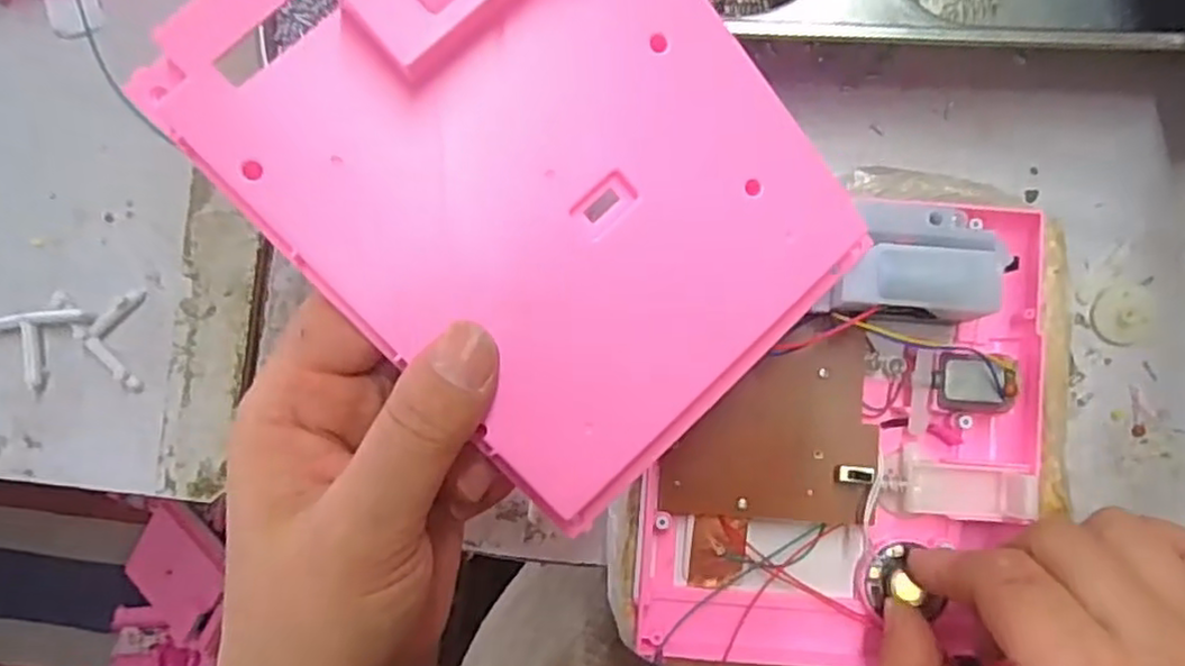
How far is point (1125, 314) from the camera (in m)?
0.29
